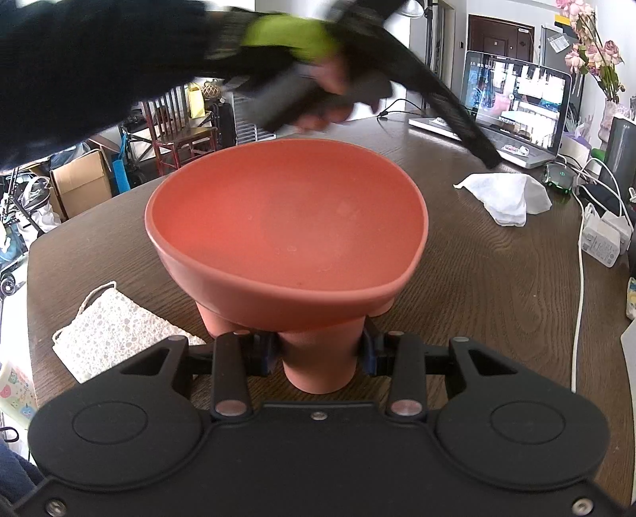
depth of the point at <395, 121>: 687 millimetres
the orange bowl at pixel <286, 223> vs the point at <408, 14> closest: the orange bowl at pixel <286, 223>
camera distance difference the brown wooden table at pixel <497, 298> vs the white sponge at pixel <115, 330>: 35 millimetres
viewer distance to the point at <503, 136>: 587 millimetres
